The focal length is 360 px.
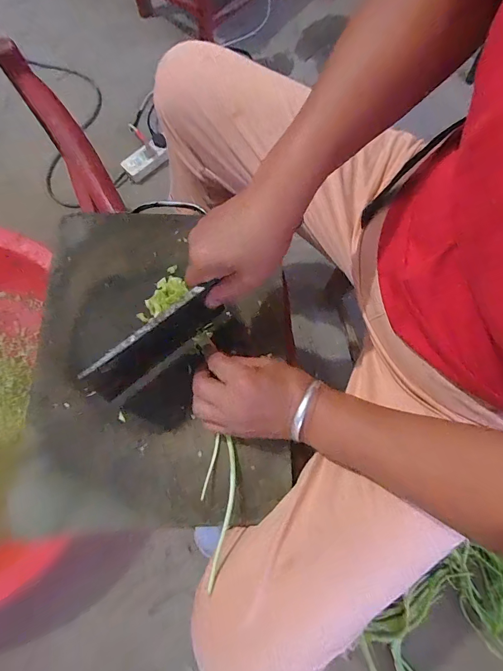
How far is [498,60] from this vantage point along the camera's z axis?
0.197 meters

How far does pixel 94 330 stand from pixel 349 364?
556mm

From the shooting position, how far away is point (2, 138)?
3.444ft

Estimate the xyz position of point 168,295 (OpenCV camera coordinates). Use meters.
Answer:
(-0.096, -0.047, 0.411)

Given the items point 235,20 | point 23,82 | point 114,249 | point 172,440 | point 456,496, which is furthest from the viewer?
point 235,20

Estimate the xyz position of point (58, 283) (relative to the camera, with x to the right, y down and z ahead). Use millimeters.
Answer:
(-226, -61, 418)

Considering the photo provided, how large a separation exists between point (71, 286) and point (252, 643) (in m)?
0.386

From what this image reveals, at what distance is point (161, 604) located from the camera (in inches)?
27.85

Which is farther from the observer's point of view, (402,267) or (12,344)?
(12,344)

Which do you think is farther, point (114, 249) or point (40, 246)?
point (40, 246)

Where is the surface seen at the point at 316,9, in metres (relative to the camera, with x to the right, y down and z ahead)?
(0.199, -0.989, 1.045)

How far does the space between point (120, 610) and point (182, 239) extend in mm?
721

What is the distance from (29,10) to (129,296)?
124.0cm

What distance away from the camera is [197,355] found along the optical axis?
0.397 metres

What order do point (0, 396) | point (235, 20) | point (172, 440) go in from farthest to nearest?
point (235, 20) → point (0, 396) → point (172, 440)

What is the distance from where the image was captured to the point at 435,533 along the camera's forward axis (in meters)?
0.318

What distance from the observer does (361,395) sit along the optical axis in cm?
41.2

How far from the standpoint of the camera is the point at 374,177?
0.409 m

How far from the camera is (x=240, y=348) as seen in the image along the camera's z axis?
1.421 ft

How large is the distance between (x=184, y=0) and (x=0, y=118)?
65.6 cm

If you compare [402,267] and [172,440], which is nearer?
[402,267]

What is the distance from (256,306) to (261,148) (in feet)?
0.620

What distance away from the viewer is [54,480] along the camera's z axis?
1.202 feet
